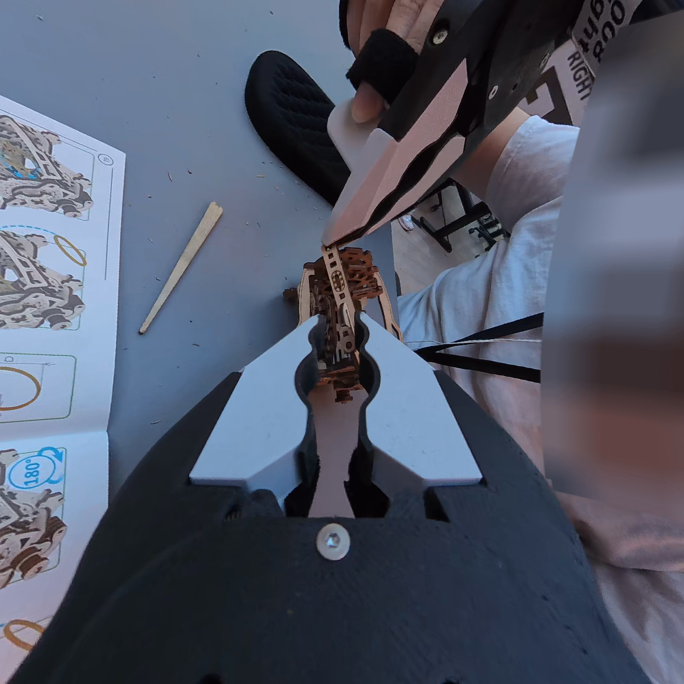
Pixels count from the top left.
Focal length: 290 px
1. i need the depth for point (x=393, y=399)
Report lengths in cm.
8.4 cm
2. What distance separates point (x=195, y=438) from the camera (cm)?
7.3 cm
3. What depth would a depth sensor at the camera report for point (x=56, y=327) (cm)?
12.0 cm
4. how much further back is point (x=306, y=497) compared to point (x=48, y=608)
Report lengths in cm.
9.4 cm
